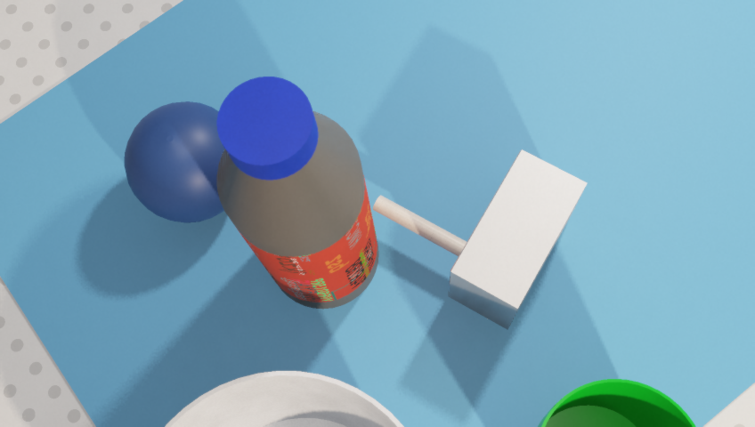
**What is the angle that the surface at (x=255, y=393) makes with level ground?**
80°

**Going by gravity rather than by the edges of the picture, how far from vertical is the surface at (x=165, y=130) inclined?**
80°

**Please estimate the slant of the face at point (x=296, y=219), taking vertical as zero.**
23°

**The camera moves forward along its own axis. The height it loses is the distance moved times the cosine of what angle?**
18°

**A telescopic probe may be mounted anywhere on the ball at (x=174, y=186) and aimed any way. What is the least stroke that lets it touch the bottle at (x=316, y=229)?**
0.02 meters

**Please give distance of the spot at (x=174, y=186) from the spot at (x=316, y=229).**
0.11 meters

